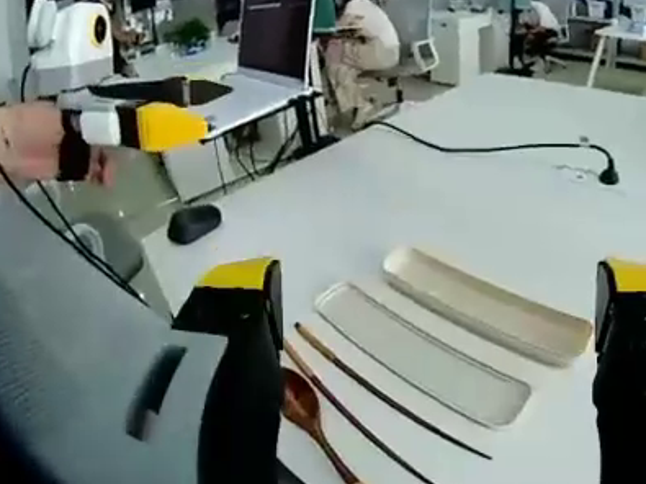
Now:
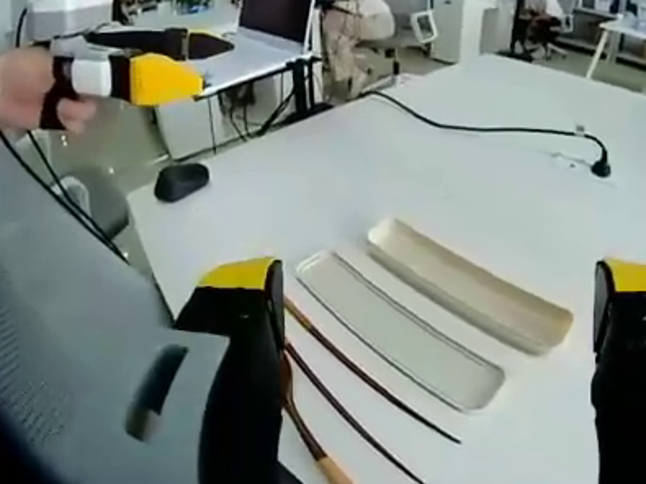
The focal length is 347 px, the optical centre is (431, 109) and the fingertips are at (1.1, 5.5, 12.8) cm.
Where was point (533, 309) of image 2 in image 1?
[554, 323]
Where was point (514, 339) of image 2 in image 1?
[537, 353]
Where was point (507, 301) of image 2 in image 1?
[528, 318]
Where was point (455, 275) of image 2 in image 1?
[475, 297]
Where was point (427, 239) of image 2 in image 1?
[444, 265]
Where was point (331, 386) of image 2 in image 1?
[359, 415]
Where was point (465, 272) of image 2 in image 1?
[484, 293]
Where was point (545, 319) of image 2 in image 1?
[566, 332]
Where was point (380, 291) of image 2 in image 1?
[401, 319]
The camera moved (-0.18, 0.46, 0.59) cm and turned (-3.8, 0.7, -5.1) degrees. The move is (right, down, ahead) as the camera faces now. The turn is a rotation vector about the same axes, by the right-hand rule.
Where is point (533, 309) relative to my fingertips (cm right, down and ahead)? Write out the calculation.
In image 1: (554, 323)
Lens distortion: too large to triangulate
Depth by eye ≈ 28.6 cm
Right of the camera ≈ 9.9 cm
Down from the camera ≈ 19.5 cm
Offset = (right, down, depth) - fingertips = (9.9, 19.5, 28.6) - (1.1, 5.5, 12.8) = (8.8, 14.0, 15.8) cm
Between the fingers? no
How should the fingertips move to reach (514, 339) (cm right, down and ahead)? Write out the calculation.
In image 1: (537, 353)
Lens distortion: too large to triangulate
Depth by eye ≈ 26.4 cm
Right of the camera ≈ 7.6 cm
Down from the camera ≈ 21.3 cm
Offset = (right, down, depth) - fingertips = (7.6, 21.3, 26.4) - (1.1, 5.5, 12.8) = (6.5, 15.8, 13.6) cm
Between the fingers? no
